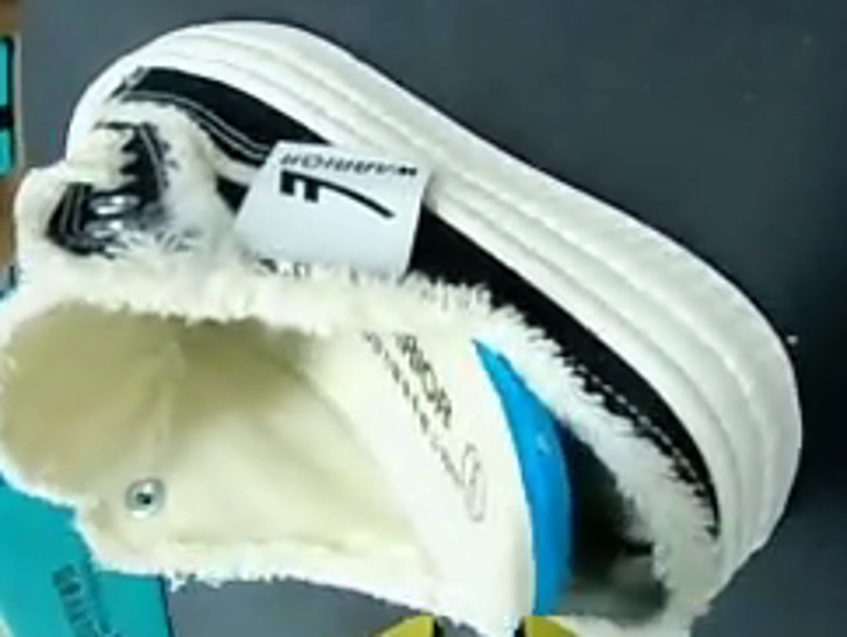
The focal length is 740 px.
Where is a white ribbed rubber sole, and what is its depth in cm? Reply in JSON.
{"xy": [656, 306], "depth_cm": 12.6}
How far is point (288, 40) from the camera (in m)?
0.192
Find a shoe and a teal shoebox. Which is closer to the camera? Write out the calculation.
Shoe: at (540, 418), depth ≈ 11.8 cm
Teal shoebox: at (89, 628), depth ≈ 52.5 cm
Comparison: 11.8 < 52.5
Closer: shoe
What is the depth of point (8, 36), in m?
1.130
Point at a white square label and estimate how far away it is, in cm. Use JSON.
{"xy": [330, 208], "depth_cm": 13.8}
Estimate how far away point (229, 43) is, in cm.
19.0
